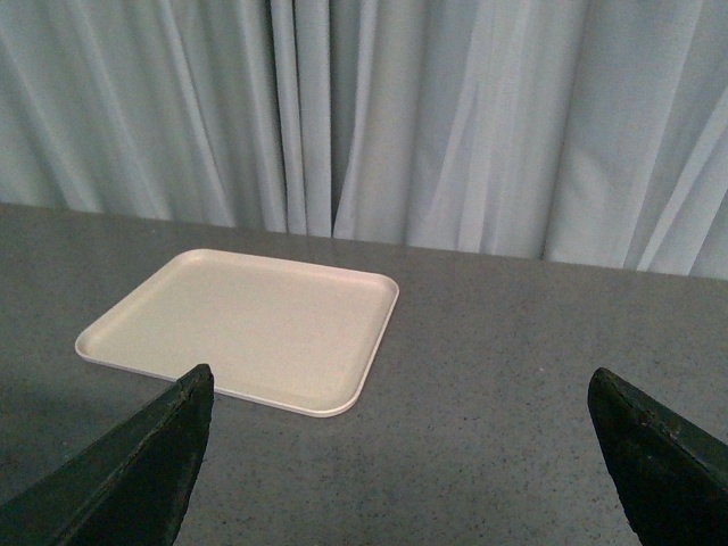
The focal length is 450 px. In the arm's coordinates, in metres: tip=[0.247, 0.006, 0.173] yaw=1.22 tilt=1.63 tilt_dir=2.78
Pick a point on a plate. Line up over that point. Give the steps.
Plate: pixel (246, 324)
Spot straight below the gripper: below the image
Offset right in the image ≈ -0.144 m
Offset up in the image ≈ 0.350 m
Image right, in the arm's axes = (cos(yaw), sin(yaw)) = (cos(1.22), sin(1.22)) = (0.344, 0.939)
Image up, in the arm's axes = (-sin(yaw), cos(yaw)) = (-0.939, 0.344)
Move = offset right * image right + offset up * image up = -0.144 * (0.344, 0.939) + 0.350 * (-0.939, 0.344) = (-0.378, -0.015) m
Goal = tip + move = (0.247, 0.006) + (-0.378, -0.015) = (-0.131, -0.009) m
Length of the move = sqrt((-0.378)^2 + (-0.015)^2) = 0.378 m
Lined up before moving (within 0.02 m)? 0.378 >= 0.02, so no
